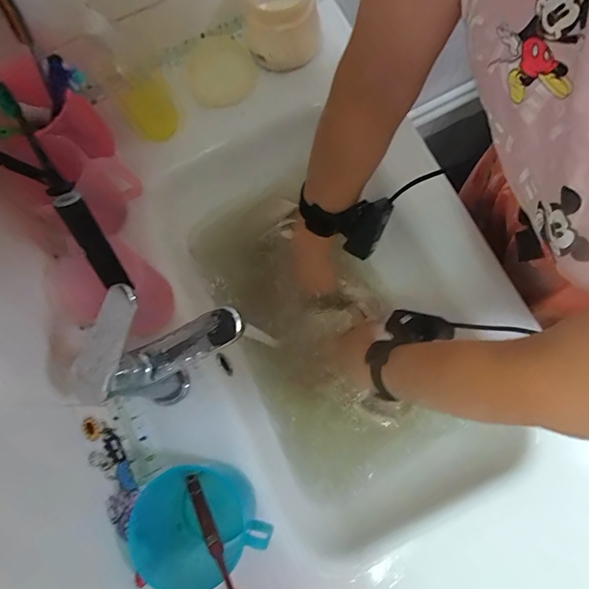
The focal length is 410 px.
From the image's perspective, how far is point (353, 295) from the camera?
0.584 m

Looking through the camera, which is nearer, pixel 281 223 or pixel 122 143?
pixel 281 223

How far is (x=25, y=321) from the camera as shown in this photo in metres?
0.488

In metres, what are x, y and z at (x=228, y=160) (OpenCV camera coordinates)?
(-0.089, -0.183, 0.583)

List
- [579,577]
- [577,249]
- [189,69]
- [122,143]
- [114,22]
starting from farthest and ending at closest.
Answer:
1. [122,143]
2. [189,69]
3. [114,22]
4. [579,577]
5. [577,249]

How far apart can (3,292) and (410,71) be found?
470mm

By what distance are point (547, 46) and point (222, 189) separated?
447mm

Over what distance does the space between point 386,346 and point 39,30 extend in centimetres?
49.4

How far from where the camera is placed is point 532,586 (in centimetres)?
39.1

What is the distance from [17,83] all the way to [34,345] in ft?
0.959

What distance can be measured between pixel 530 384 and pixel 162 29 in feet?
1.892

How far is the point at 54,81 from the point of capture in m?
0.431

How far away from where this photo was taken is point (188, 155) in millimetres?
563

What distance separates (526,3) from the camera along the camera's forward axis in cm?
21.6

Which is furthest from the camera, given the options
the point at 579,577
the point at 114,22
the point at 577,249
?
the point at 114,22

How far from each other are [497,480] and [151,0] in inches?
26.49

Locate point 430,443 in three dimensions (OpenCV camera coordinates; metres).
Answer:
(0.174, 0.191, 0.503)

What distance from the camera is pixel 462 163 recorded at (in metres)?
0.530

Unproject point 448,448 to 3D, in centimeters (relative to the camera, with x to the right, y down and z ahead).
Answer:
(19.3, 19.2, 49.0)

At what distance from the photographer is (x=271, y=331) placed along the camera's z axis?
571mm

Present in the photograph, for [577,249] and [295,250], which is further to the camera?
[295,250]

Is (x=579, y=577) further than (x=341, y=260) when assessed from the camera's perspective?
No

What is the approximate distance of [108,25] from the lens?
492 mm
